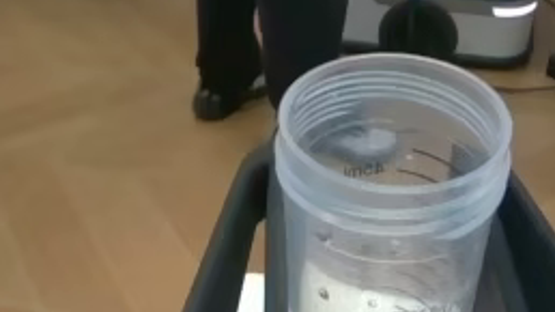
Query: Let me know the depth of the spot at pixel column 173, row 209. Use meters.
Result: 1.44
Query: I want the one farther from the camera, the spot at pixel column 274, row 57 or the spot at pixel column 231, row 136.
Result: spot at pixel column 231, row 136
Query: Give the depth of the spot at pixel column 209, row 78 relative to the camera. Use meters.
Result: 1.61
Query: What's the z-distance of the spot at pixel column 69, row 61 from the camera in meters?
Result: 1.94
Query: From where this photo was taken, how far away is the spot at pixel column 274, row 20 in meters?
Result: 1.30
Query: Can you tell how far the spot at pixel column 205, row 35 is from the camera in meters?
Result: 1.54
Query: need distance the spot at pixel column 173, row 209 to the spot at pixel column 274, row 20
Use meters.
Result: 0.44
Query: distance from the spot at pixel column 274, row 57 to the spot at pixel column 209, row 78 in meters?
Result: 0.31
